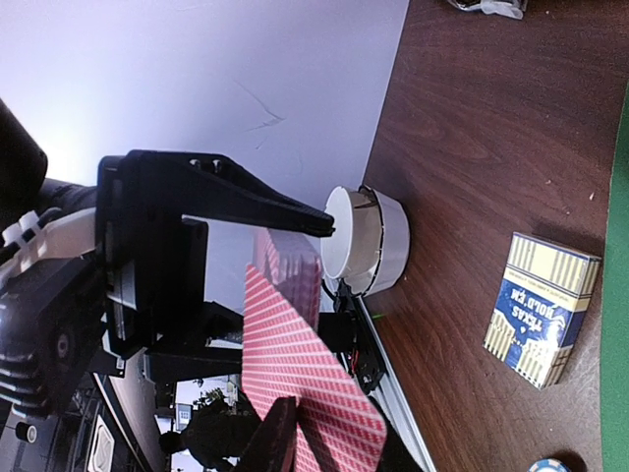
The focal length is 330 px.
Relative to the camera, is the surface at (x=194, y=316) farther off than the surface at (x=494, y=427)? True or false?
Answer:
False.
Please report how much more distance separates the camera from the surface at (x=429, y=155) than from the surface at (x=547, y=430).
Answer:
0.19 metres.
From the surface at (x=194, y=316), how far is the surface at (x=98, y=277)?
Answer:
0.08 metres.
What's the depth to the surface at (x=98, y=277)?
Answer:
0.10 metres.
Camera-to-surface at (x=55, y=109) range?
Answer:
0.43 metres.
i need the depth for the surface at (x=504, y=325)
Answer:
0.21 metres.
